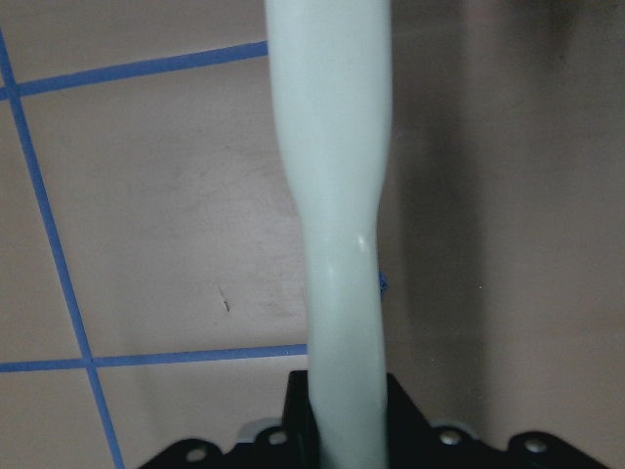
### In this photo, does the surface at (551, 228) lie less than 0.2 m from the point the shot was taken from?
no

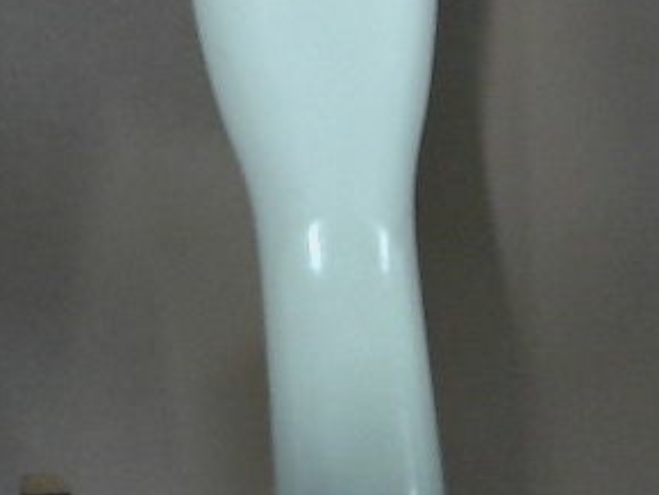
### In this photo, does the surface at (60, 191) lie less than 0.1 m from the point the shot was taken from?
no

